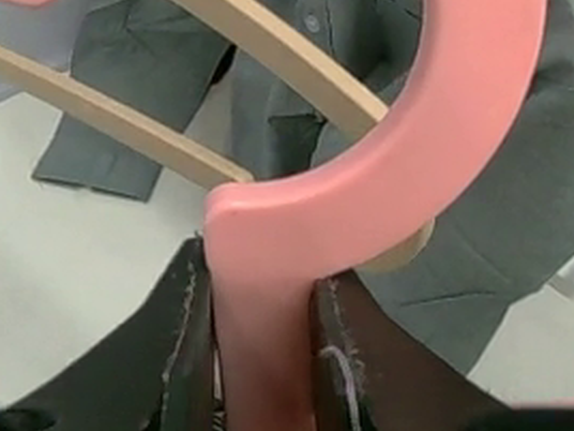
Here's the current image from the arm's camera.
**Question:** Find the depth of the spot at 495,363.
**Answer:** About 27.1 inches from the camera.

**Question:** Find the depth of the spot at 463,80.
**Answer:** About 4.4 inches from the camera.

**Question:** Find the depth of the spot at 566,389.
**Answer:** About 26.7 inches from the camera.

**Question:** Find the depth of the spot at 16,119.
**Answer:** About 32.6 inches from the camera.

**Question:** Find the depth of the spot at 112,179.
**Answer:** About 30.6 inches from the camera.

